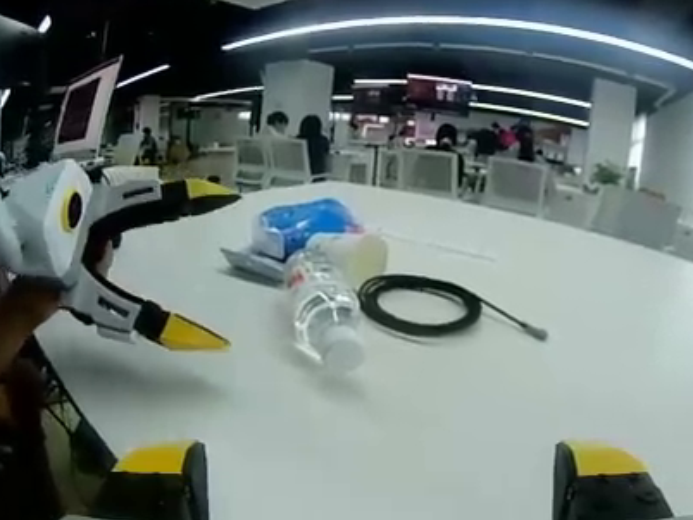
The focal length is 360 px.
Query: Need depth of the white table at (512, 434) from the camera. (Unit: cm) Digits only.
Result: 21.3
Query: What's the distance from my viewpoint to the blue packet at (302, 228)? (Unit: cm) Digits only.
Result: 48.1
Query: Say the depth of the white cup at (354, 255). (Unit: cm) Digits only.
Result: 40.5
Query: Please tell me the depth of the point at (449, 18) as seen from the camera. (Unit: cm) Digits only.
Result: 361.1
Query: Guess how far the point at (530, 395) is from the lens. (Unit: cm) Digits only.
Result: 25.5
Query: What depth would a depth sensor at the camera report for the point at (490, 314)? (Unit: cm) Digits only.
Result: 39.3
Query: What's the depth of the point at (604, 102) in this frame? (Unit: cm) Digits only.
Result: 442.1
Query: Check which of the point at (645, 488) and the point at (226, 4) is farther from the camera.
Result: point at (226, 4)
